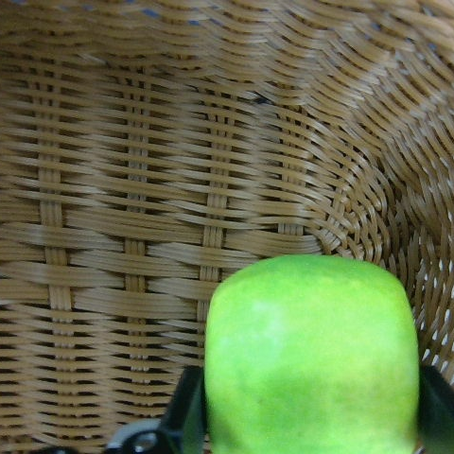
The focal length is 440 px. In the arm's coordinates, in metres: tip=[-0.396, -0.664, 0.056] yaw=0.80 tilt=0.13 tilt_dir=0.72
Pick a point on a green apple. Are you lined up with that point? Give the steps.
Green apple: pixel (313, 359)
Where the gripper would land: (309, 388)
Gap right in the image ≈ -0.004 m
Gap up in the image ≈ 0.021 m
Image right, in the arm's axes = (cos(yaw), sin(yaw)) = (cos(0.80), sin(0.80)) = (0.697, 0.717)
Image up, in the arm's axes = (-sin(yaw), cos(yaw)) = (-0.717, 0.697)
Move = gap right · image right + gap up · image up = -0.004 · (0.697, 0.717) + 0.021 · (-0.717, 0.697) = (-0.018, 0.012) m
New position = tip + move = (-0.396, -0.664) + (-0.018, 0.012) = (-0.414, -0.652) m
Length of the move = √((-0.018)² + 0.012²) = 0.022 m
Lined up (within 0.02 m)? 0.022 ≥ 0.02, so no
